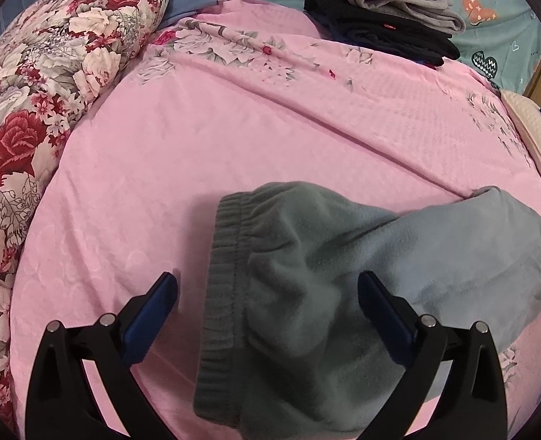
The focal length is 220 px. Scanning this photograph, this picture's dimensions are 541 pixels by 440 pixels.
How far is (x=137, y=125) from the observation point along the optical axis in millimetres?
168

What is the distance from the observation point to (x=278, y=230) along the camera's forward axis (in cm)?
8.7

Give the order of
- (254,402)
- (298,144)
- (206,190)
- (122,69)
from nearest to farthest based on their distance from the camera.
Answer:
1. (254,402)
2. (206,190)
3. (298,144)
4. (122,69)

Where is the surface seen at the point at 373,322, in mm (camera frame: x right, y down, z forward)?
(47, 47, 87)

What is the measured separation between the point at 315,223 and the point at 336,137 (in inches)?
4.32

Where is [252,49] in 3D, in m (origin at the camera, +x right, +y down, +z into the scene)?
(-0.023, -0.225, 0.231)

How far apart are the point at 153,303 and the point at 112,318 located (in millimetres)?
21

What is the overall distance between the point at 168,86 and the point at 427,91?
364 millimetres

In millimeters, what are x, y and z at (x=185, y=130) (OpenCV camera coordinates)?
(-71, -75, 166)

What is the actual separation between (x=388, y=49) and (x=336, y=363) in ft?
1.282

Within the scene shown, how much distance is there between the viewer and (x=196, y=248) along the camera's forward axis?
4.88 inches

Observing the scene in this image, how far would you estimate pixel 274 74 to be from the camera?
0.683 feet

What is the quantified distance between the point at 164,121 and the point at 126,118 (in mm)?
50

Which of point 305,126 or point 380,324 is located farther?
point 305,126

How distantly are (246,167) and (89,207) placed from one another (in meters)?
0.126

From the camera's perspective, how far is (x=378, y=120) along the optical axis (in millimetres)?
188

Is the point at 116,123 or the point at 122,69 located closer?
the point at 116,123

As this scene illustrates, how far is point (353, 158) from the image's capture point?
0.164m

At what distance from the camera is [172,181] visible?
0.144 metres

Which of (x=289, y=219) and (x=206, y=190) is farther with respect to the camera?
(x=206, y=190)

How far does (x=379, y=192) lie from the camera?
15.1 cm

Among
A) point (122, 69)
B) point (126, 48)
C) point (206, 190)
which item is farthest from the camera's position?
point (122, 69)

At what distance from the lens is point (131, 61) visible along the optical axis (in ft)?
0.766
